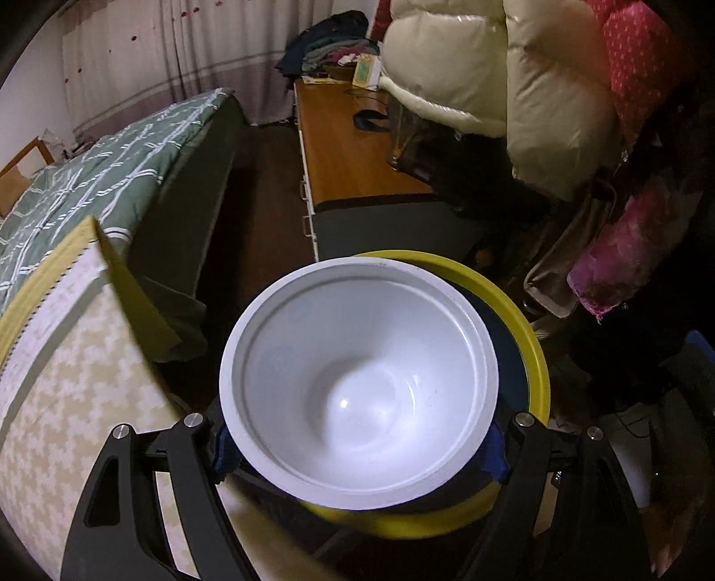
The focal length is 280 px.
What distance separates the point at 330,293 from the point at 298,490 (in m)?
0.075

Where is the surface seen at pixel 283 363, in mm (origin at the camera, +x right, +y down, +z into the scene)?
(-27, 26, 101)

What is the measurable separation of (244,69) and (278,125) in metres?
0.716

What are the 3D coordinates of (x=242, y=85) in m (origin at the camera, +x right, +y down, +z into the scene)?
(-1.035, -1.931, 1.830)

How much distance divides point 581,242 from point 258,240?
1321 millimetres

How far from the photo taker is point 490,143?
267 mm

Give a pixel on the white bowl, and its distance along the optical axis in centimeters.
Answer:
(358, 385), 11.1 centimeters

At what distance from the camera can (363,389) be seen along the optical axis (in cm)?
11.0

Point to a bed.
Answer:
[111, 178]

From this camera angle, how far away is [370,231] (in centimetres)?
57.6

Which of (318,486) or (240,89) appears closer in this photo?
(318,486)

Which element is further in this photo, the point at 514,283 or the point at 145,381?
the point at 514,283

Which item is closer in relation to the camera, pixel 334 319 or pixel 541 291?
pixel 334 319

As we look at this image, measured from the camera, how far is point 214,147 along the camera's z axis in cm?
106.0

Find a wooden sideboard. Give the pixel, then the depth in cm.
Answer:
(353, 152), 63.8 cm

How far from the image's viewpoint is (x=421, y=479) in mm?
60

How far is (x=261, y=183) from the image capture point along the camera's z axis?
5.333ft

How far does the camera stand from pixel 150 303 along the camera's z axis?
37.3 centimetres

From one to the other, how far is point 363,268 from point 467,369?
0.056 m

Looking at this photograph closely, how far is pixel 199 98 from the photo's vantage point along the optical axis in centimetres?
125.6

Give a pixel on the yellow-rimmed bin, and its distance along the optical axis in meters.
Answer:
[534, 357], 0.190 meters
